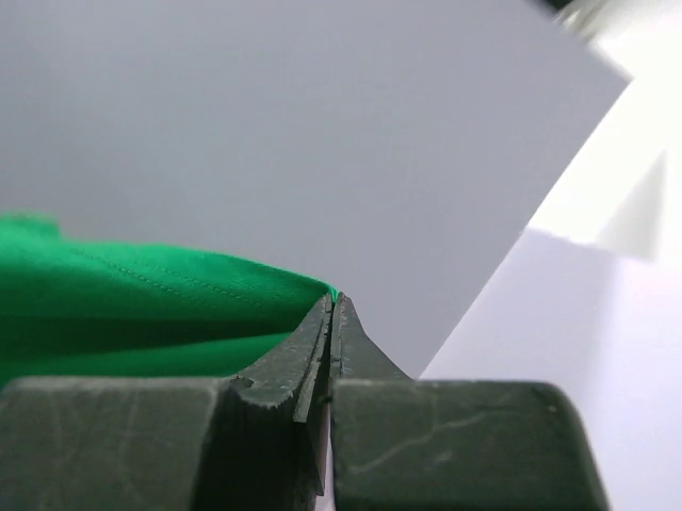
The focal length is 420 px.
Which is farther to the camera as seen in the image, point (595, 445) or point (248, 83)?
point (248, 83)

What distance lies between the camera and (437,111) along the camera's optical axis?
765 millimetres

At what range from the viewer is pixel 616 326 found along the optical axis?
0.532m

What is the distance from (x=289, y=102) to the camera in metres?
0.764

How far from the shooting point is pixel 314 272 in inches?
32.44

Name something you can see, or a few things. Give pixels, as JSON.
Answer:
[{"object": "green cloth", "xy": [139, 309]}]

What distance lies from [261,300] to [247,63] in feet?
2.309

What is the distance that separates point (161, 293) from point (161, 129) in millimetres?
715

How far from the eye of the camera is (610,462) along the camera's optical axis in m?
0.449

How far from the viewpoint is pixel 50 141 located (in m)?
0.778

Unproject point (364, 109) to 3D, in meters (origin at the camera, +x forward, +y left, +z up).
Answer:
(0.766, -0.029, 0.264)

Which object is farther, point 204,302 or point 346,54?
point 346,54

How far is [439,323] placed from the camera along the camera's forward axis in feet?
2.766

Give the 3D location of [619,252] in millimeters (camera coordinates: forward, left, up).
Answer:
(652, -424, 1)

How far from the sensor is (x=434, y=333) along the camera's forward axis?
0.847 metres

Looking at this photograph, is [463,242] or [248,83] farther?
[463,242]

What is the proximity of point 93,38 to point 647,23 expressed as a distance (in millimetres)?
1222

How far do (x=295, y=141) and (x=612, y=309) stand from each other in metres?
0.576
